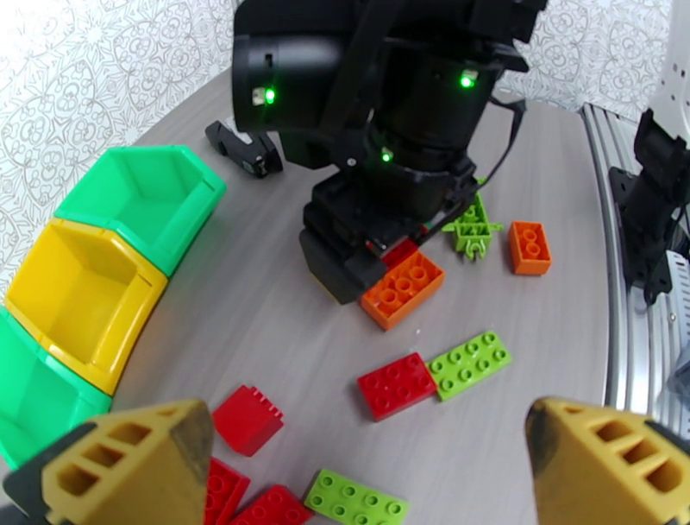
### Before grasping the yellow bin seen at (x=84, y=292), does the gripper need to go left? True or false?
true

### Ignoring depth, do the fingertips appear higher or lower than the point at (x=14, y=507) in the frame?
higher

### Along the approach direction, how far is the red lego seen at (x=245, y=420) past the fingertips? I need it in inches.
3.1 in

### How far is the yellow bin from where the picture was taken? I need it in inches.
12.2 in

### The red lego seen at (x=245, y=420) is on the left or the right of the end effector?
left

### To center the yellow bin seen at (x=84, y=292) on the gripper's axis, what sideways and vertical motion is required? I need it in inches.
12.4 in left, then 3.9 in down

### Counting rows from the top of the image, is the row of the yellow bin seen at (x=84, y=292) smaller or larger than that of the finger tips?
smaller

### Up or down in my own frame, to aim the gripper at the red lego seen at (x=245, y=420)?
down

